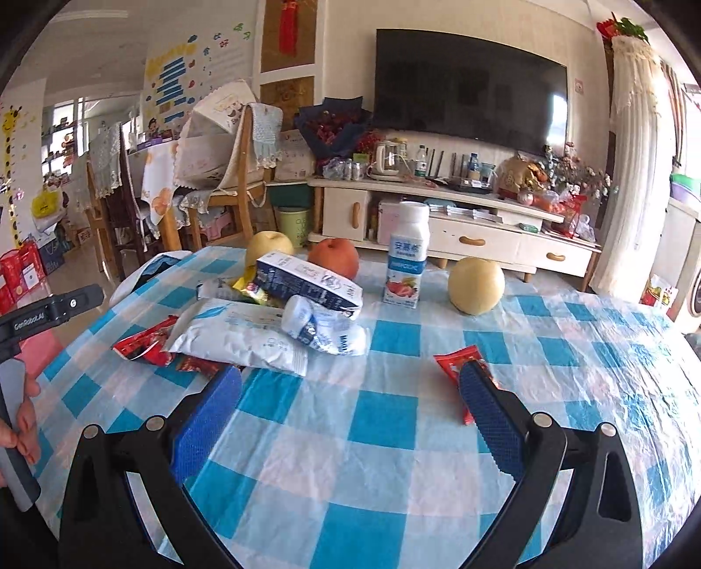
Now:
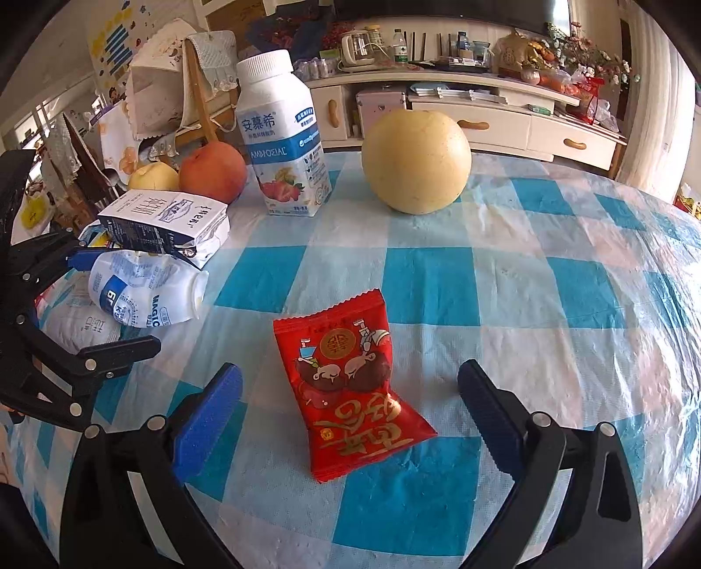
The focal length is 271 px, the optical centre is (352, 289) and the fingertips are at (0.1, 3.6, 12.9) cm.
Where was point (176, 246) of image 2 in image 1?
[340, 307]
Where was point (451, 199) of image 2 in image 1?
[491, 307]
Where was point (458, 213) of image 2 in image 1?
[492, 315]
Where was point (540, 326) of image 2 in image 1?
[537, 364]
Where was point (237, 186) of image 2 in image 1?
[353, 275]
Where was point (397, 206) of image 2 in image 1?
[465, 310]
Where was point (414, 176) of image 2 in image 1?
[480, 294]
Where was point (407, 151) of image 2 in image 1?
[479, 281]
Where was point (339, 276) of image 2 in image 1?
[445, 342]
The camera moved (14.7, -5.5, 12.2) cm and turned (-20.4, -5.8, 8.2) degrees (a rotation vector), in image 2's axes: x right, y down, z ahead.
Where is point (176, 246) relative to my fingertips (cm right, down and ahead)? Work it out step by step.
Match in image 1: (340, 307)
Lens distortion: too large to triangulate
Estimated depth ≈ 17.4 cm
Right of the camera ≈ -13.5 cm
Down from the camera ≈ -3.3 cm
From the fingertips = (right, down, depth) − fingertips = (-13.5, -3.3, 17.4) − (0.1, 3.6, 12.9) = (-13.6, -6.9, 4.5) cm
Would closing now pinch that exact spot? no
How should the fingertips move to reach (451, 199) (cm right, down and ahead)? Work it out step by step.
Match in image 1: (491, 307)
Lens distortion: too large to triangulate
Estimated depth ≈ 17.5 cm
Right of the camera ≈ 7.0 cm
Down from the camera ≈ -6.4 cm
From the fingertips = (right, down, depth) − fingertips = (7.0, -6.4, 17.5) − (0.1, 3.6, 12.9) = (6.9, -10.0, 4.6) cm
Would closing now pinch that exact spot? no
